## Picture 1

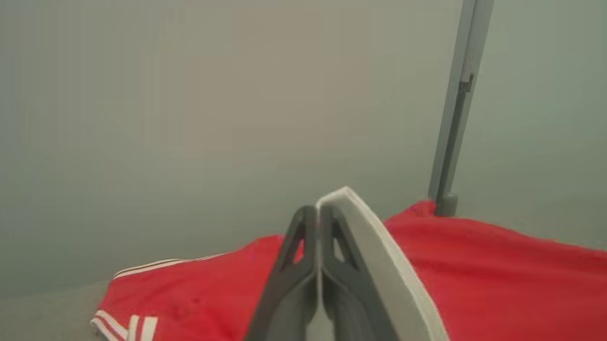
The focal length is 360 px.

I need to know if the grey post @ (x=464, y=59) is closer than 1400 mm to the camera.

yes

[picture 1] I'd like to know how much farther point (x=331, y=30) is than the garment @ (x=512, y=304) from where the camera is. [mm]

289 mm

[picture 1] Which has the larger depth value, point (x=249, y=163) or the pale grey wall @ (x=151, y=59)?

point (x=249, y=163)

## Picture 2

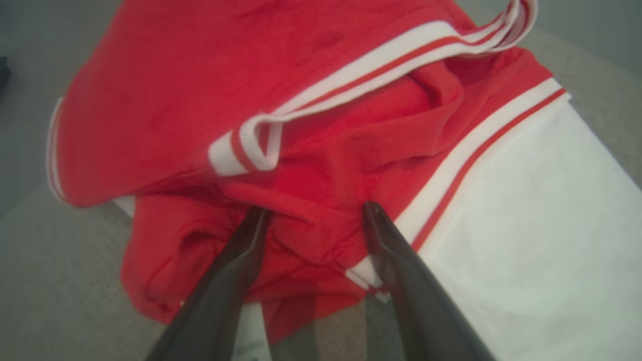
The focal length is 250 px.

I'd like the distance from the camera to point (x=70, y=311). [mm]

97 mm

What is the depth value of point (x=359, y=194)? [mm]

99 mm

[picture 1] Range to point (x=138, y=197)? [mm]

565 mm

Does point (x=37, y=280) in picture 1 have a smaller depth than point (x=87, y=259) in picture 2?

no

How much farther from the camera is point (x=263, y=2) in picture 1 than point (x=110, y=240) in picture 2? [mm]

402 mm

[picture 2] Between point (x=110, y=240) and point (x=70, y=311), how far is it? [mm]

31 mm

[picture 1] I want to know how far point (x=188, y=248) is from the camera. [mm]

628 mm

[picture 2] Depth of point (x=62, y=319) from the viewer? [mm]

96 mm

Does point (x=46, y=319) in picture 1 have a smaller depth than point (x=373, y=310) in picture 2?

no

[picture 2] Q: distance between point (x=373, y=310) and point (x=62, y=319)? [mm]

127 mm

